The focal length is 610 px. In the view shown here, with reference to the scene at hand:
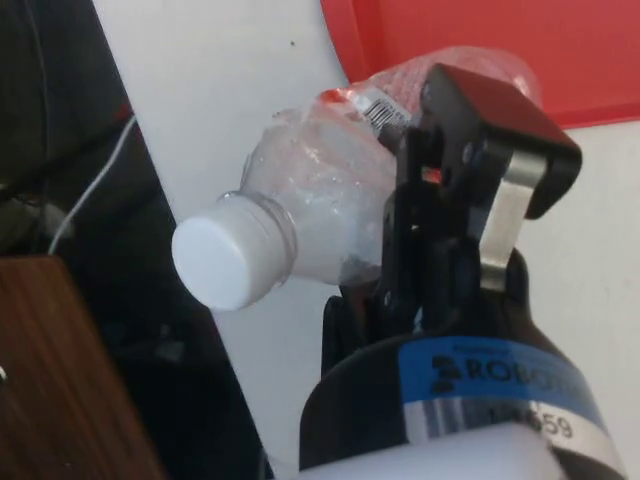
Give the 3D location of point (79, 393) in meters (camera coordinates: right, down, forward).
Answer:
(-0.333, 0.196, 0.842)

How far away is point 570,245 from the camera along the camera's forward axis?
0.503m

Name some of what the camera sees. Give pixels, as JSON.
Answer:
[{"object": "crumpled bottle wall", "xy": [311, 191]}]

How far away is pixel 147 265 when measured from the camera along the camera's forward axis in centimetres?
162.7

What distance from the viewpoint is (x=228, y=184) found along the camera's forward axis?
1.845 ft

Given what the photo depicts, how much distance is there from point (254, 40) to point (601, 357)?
1.332 feet

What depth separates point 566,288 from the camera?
0.523 metres

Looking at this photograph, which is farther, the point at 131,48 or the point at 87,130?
the point at 87,130

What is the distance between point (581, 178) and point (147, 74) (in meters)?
0.367

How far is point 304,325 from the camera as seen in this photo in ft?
2.040

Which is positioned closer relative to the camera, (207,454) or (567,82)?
(567,82)

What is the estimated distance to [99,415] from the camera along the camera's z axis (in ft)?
2.811

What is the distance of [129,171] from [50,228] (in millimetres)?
278

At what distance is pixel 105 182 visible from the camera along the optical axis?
1525mm

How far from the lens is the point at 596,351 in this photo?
54.6 cm

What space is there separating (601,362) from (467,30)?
12.48 inches

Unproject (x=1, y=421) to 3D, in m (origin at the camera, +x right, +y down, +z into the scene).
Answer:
(-0.483, 0.257, 0.923)

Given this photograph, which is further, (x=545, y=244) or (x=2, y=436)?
(x=2, y=436)
